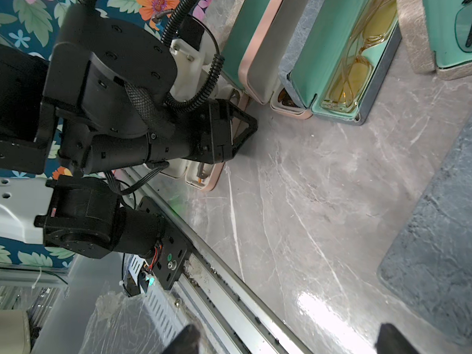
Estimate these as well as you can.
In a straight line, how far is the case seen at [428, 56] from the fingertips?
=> 0.224 meters
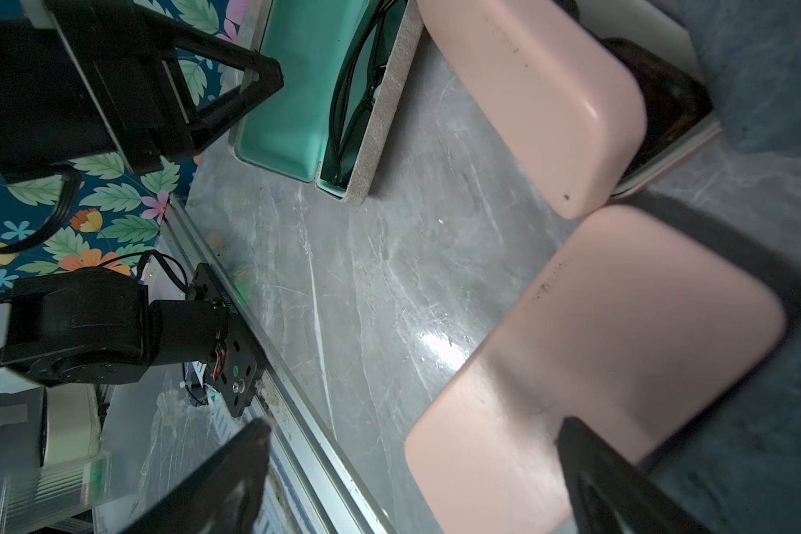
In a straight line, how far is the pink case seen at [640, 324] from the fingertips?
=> 0.093 meters
